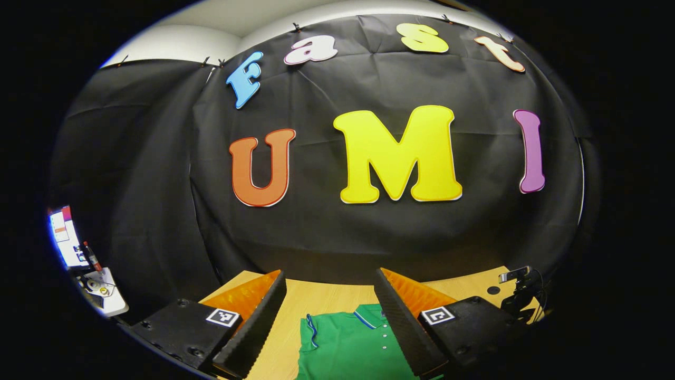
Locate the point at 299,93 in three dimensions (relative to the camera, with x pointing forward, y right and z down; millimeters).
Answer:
(423, -113, -349)

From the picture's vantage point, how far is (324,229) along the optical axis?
455 mm

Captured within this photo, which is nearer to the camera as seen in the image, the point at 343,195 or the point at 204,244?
the point at 343,195

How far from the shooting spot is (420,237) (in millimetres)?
392

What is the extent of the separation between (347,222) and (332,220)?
0.042 meters

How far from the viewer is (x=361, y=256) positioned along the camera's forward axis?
1.448 ft

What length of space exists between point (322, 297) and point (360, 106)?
610 millimetres

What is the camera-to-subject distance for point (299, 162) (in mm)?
451

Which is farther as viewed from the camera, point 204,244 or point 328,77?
point 204,244

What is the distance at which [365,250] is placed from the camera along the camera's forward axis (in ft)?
1.429

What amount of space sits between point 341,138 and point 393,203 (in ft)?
0.748

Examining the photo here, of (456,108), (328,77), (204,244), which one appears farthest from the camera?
(204,244)

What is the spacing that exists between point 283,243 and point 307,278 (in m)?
0.164

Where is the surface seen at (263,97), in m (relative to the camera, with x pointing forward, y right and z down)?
(0.450, -0.246, -0.372)

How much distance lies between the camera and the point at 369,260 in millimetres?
438

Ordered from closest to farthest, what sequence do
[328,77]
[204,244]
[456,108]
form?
[456,108]
[328,77]
[204,244]

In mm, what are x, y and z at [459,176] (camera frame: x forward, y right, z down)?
(338, 306, -50)

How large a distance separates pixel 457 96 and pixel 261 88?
626 millimetres

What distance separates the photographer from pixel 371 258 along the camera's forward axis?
0.436 meters

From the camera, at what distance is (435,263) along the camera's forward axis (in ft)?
1.313

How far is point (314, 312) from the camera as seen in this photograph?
341mm

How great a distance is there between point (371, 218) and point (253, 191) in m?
0.375
